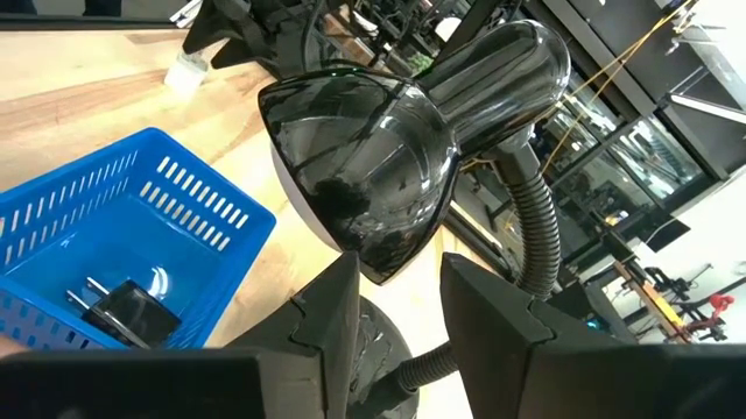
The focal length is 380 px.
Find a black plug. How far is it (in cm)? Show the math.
Location: (126, 309)
Opposite edges: (88, 288), (168, 336)
Apparent span = √((168 - 88)² + (336 - 288)²) = 93 px
True span ≈ 5.6 cm
Distance from the camera = focal length · true span / apparent span = 380 · 5.6 / 93 = 22.9 cm
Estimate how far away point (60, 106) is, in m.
0.302
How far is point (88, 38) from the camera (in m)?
0.385
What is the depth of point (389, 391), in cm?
29.0
